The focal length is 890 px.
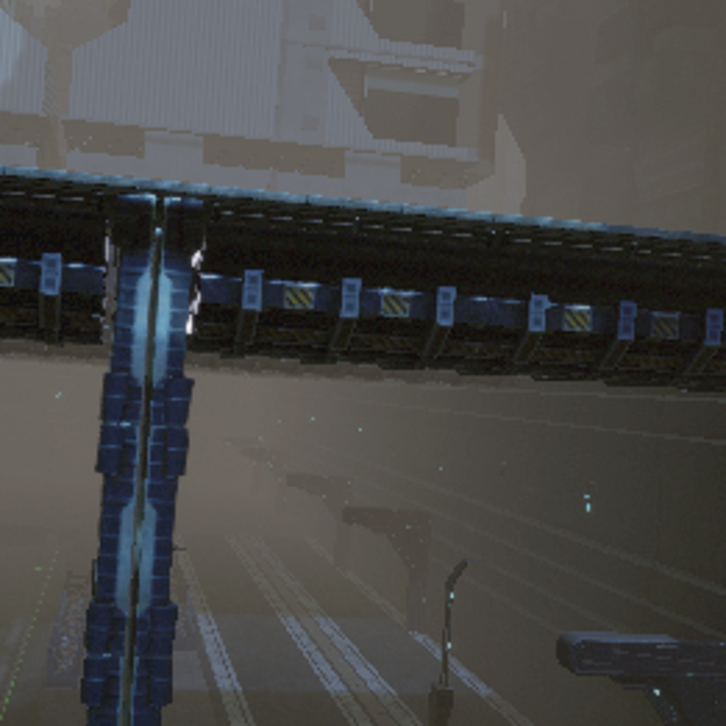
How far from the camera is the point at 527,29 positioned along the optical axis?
198 ft

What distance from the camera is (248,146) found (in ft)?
175

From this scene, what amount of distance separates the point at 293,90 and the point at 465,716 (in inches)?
1480

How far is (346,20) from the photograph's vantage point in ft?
177

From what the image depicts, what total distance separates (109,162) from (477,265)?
42131 mm

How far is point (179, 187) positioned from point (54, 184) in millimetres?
1778

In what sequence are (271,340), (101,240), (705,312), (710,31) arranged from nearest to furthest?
(101,240), (271,340), (705,312), (710,31)

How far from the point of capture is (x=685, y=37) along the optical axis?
46032 mm

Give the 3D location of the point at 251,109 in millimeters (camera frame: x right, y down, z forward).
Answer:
(-6864, -14961, 52181)

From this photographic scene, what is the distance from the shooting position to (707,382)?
1446 centimetres

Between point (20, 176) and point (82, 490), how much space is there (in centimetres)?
6381

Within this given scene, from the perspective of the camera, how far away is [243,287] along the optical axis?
11.6m

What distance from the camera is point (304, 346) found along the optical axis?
12.7m

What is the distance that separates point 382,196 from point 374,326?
43017 mm

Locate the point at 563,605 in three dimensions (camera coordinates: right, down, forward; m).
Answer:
(5.51, 6.92, 26.47)

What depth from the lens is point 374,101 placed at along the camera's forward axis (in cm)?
5486

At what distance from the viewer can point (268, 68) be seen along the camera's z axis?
52484 millimetres

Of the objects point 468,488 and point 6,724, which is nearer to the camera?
point 6,724

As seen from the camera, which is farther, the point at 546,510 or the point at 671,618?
the point at 546,510

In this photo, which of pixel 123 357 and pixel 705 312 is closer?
pixel 123 357

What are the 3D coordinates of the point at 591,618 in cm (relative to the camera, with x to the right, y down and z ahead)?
(593, 690, 2503)

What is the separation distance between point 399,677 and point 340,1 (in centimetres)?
3982

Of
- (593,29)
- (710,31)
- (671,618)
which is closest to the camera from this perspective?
(671,618)
